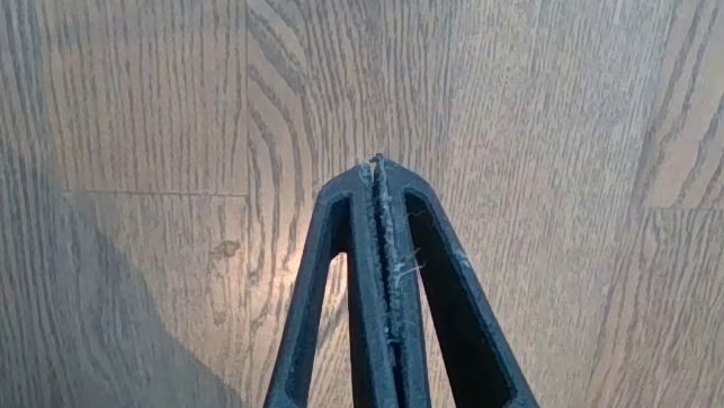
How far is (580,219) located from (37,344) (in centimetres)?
38.5

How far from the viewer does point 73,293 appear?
490mm

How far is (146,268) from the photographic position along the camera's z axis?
1.587 feet

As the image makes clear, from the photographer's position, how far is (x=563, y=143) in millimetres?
460

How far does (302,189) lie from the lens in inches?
18.35

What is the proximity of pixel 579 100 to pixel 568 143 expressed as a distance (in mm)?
27

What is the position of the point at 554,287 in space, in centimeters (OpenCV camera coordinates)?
(12.9, 5.7, 49.9)

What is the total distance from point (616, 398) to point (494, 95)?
0.248m

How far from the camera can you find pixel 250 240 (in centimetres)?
47.9

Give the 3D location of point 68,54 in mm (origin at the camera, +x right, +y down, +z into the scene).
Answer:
(-178, -89, 427)

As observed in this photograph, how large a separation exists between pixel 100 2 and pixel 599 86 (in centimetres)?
30.0

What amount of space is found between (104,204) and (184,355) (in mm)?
125

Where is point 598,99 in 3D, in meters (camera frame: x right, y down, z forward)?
(0.142, -0.062, 0.451)

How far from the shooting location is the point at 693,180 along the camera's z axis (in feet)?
1.554

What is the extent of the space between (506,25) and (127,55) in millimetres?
225

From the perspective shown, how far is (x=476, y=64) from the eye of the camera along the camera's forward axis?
43.9 cm

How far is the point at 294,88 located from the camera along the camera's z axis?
44.1cm

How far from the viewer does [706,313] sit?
20.15 inches
